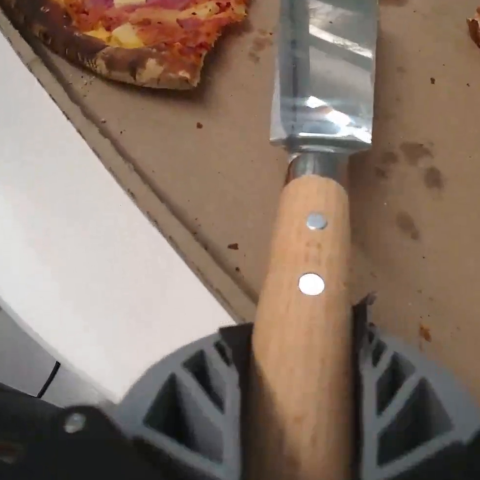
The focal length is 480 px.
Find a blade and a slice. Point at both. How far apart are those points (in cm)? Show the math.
Blade: pixel (326, 57), depth ≈ 19.2 cm
Slice: pixel (143, 4), depth ≈ 27.8 cm
Offset across the image ≈ 11.9 cm
Depth offset = 27.8 - 19.2 = 8.6 cm
Total distance = sqrt(offset across the image^2 + depth offset^2) = sqrt(11.9^2 + 8.6^2) = 14.7 cm
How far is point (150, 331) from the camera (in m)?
0.19
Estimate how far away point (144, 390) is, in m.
0.09
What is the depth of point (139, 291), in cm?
19.7
